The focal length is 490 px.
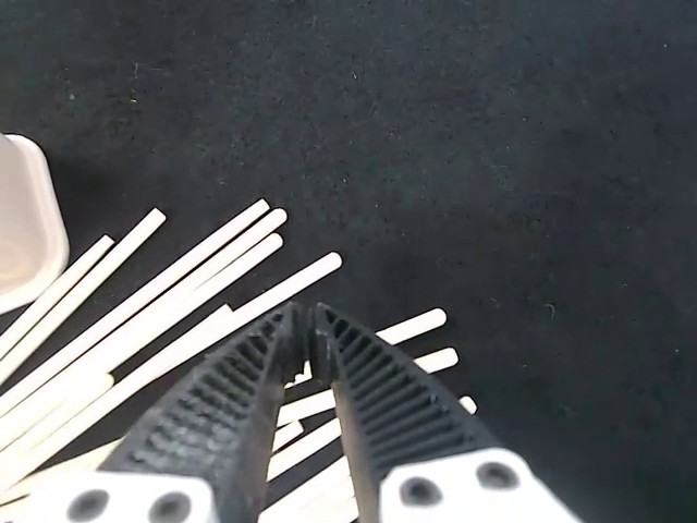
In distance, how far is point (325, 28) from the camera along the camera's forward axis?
0.658 feet

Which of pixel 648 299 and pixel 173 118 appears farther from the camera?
pixel 173 118

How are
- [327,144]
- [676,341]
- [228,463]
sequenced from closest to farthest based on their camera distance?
[228,463] < [676,341] < [327,144]

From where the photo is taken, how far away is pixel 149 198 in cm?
19.2

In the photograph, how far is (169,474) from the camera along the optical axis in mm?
80

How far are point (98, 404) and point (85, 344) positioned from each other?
0.072 ft

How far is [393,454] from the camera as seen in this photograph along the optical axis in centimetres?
8.5

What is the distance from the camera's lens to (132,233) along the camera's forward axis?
7.43 inches

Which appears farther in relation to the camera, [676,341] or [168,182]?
[168,182]

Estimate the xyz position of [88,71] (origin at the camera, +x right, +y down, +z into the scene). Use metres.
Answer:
(-0.108, -0.078, 0.211)

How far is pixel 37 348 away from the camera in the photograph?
0.182 m

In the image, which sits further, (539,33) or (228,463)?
(539,33)

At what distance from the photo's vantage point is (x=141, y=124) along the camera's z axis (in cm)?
20.1

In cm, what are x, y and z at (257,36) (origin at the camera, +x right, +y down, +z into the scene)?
(-3.5, -9.0, 20.4)

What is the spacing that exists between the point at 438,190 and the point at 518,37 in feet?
0.225

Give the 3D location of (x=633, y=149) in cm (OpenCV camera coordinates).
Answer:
(10.1, -3.7, 17.4)

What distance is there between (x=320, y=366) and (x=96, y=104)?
15.6 cm

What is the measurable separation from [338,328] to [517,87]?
12.0 cm

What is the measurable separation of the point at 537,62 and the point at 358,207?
0.284 feet

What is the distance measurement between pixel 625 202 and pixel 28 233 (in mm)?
218

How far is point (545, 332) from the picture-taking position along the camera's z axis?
162 millimetres

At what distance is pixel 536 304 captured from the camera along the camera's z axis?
0.539 feet

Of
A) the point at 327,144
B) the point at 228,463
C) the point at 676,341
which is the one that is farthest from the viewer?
the point at 327,144
